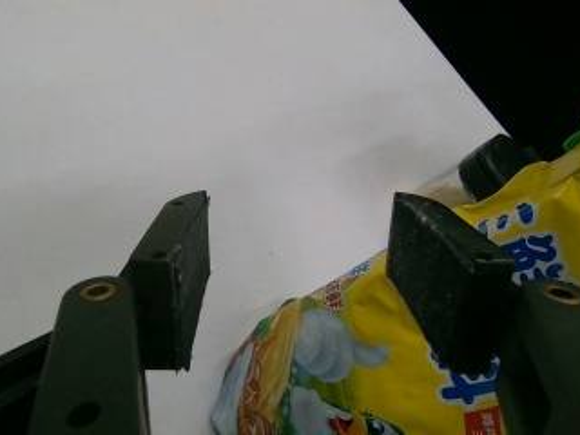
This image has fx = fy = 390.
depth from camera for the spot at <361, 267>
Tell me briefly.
The camera is 0.165 m from the spot at <361, 267>.
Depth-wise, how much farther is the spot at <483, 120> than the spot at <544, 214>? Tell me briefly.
Close to 0.430 m.
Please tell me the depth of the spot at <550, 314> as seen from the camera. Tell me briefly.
Approximately 0.066 m.
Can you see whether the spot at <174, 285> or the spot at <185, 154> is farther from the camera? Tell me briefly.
Looks like the spot at <185, 154>.
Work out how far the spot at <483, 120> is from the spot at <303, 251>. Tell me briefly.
Roughly 0.409 m in a straight line.
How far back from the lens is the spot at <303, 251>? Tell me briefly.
Its depth is about 0.271 m.
